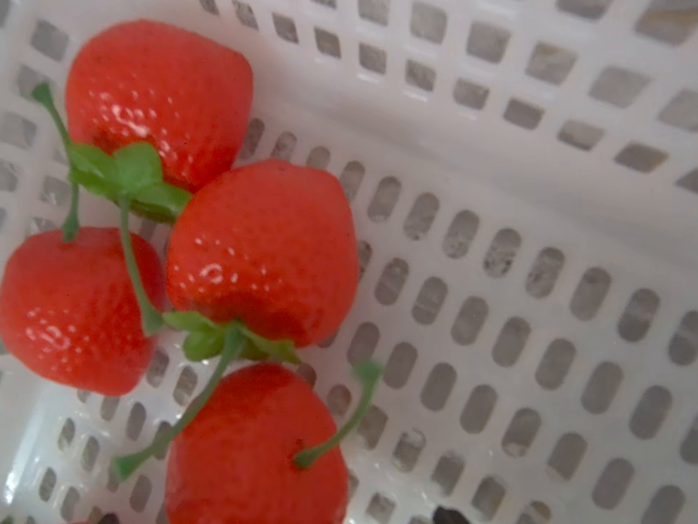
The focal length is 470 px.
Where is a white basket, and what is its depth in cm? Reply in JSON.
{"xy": [627, 79], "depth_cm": 7.8}
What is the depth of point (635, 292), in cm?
10.3
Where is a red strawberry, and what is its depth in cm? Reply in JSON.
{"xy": [163, 88], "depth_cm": 9.8}
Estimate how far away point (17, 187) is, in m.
0.120
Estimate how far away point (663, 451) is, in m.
0.099
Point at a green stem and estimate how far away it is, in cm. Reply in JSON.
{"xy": [233, 340], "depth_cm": 9.3}
